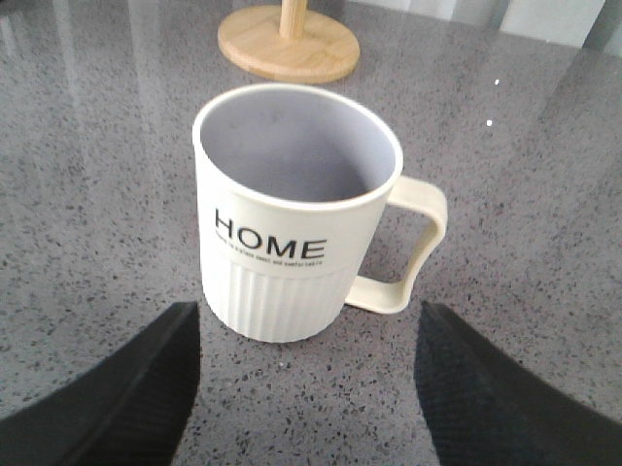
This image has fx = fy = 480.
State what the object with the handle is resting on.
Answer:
The mug is resting on a dark, speckled surface.
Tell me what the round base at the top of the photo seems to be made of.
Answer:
It seems to be made of light-coloured wood.
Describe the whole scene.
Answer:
A white mug with a grey inside and the word HOME on its side stands on a dark speckled surface. Behind it is a round wooden base with a post rising out of view. Two dark gripper fingers reach in from the bottom corners.
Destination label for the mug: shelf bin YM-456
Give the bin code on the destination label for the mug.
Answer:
YM-456
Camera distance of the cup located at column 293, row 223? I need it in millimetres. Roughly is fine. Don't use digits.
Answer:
One hundred sixty-seven millimetres.
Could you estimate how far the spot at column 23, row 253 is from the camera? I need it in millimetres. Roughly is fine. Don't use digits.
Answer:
Two hundred forty-nine millimetres.
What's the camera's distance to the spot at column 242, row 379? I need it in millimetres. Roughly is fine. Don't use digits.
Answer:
Two hundred nineteen millimetres.
